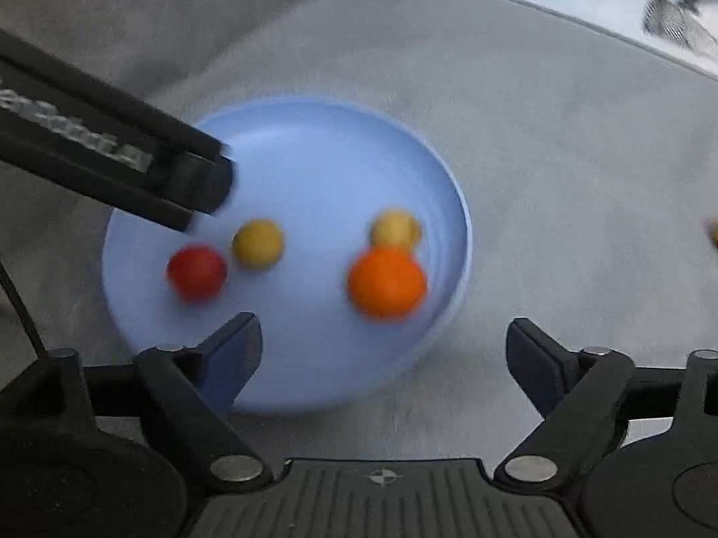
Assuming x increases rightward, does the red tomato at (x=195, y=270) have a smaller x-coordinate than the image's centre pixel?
Yes
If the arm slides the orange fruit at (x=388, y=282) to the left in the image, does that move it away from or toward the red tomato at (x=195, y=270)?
Toward
